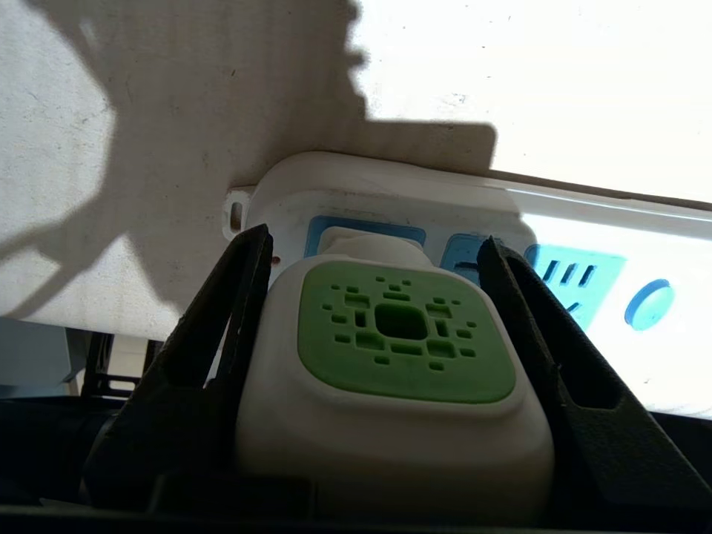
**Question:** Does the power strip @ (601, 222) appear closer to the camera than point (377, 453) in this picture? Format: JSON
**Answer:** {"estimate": false}

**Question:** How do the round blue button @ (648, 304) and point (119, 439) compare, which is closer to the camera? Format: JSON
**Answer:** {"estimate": "point (119, 439)"}

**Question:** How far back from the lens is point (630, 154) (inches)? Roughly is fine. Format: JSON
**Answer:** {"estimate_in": 7}

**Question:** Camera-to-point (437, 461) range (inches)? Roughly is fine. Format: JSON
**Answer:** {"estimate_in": 3}

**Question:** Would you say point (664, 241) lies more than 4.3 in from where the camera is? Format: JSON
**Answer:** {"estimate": true}

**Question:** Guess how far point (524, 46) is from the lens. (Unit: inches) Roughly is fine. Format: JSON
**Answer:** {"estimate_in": 6}

